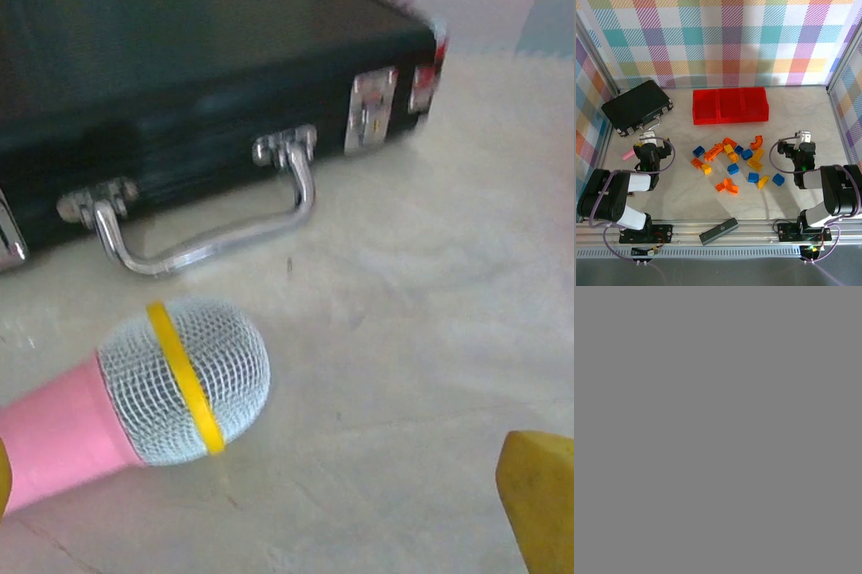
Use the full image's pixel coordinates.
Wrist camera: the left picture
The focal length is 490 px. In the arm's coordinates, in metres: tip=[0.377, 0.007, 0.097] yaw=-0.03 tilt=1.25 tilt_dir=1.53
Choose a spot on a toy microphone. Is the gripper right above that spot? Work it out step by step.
Toy microphone: at (182, 380)
Going straight down, the gripper lands at: (248, 572)
Offset right in the image ≈ -0.018 m
Offset up in the image ≈ 0.035 m
Image right, in the arm's axes = (cos(yaw), sin(yaw)) = (cos(-0.03), sin(-0.03)) = (1.000, -0.030)
Image up, in the arm's axes = (-sin(yaw), cos(yaw)) = (0.030, 1.000)
Move = offset right × image right + offset up × image up = -0.018 × (1.000, -0.030) + 0.035 × (0.030, 1.000) = (-0.017, 0.036) m
Target = tip + move = (0.377, 0.007) + (-0.017, 0.036) = (0.360, 0.043) m
Length of the move = √((-0.017)² + 0.036²) = 0.040 m
Lined up (within 0.02 m)? 0.040 ≥ 0.02, so no
